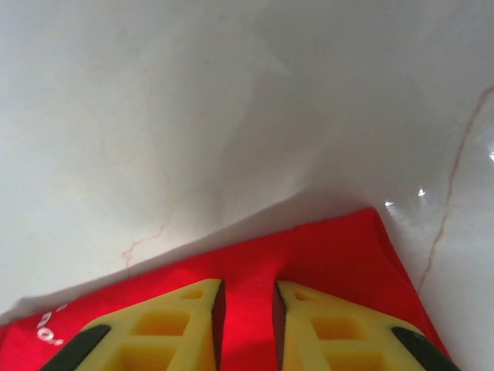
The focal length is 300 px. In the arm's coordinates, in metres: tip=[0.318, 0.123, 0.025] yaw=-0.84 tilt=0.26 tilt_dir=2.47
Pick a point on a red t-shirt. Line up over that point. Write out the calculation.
Red t-shirt: at (332, 255)
Going straight down, the gripper lands at: (250, 292)
Error right in the image ≈ 0.022 m
Error up in the image ≈ 0.019 m
Image right, in the arm's axes = (cos(yaw), sin(yaw)) = (cos(-0.84), sin(-0.84)) = (0.667, -0.745)
Image up, in the arm's axes = (-sin(yaw), cos(yaw)) = (0.745, 0.667)
Move = error right × image right + error up × image up = 0.022 × (0.667, -0.745) + 0.019 × (0.745, 0.667) = (0.029, -0.004) m
Goal = tip + move = (0.318, 0.123) + (0.029, -0.004) = (0.347, 0.119) m
Distance to move = √(0.029² + (-0.004)²) = 0.029 m
Lined up before moving (within 0.02 m)? 0.029 ≥ 0.02, so no
